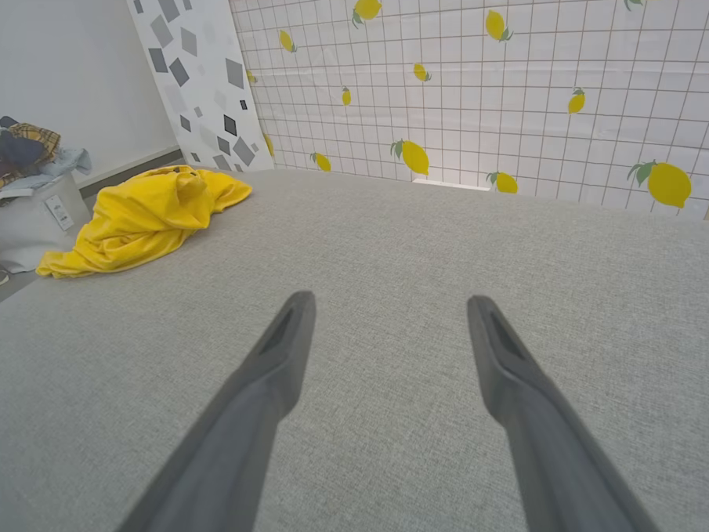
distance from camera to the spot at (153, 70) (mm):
1430
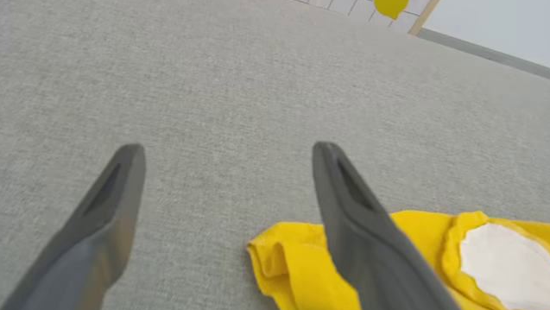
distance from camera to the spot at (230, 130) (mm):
239
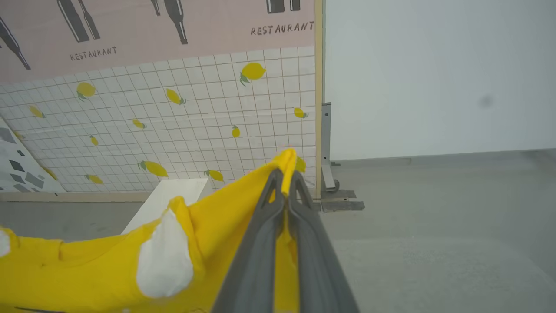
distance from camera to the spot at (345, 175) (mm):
1015
